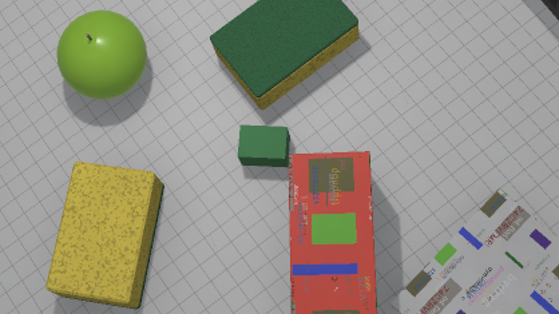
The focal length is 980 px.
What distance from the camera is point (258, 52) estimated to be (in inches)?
32.14

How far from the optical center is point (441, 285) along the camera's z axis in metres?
0.775

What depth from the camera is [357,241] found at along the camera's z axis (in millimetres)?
731

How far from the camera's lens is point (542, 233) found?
0.779 m

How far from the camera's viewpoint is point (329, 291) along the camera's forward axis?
0.723 m

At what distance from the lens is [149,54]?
2.849 feet

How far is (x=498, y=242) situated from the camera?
78.0cm

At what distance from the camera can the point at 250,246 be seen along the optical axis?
0.813m
